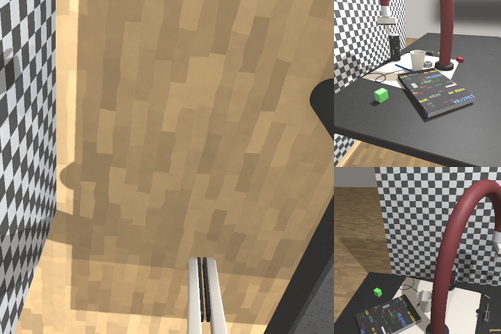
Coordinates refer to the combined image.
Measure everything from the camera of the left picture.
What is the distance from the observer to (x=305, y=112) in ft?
3.09

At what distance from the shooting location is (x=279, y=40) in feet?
2.77

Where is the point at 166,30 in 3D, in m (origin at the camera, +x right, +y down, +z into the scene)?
(-0.002, -0.285, 0.832)

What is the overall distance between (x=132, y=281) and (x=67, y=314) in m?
0.29

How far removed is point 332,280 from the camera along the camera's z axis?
9.14 inches

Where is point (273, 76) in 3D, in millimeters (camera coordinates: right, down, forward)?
(239, -203, 890)

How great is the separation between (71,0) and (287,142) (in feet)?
1.94

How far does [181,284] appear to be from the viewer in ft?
4.27

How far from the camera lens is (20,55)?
0.62 m

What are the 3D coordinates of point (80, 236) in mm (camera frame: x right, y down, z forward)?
(-253, 203, 1175)

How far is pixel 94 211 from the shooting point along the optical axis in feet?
3.67

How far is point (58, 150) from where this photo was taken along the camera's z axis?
39.55 inches

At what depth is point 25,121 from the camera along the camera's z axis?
2.290ft

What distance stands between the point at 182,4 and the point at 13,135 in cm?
42.2

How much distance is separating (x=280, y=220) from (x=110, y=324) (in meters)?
0.73

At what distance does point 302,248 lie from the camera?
1.21 meters
